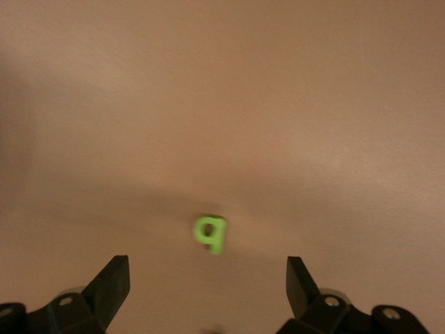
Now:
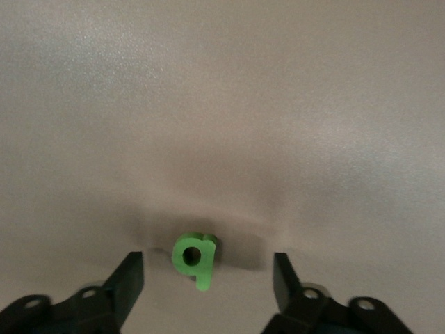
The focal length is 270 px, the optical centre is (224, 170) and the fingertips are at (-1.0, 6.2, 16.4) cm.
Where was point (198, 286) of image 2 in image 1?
[212, 251]
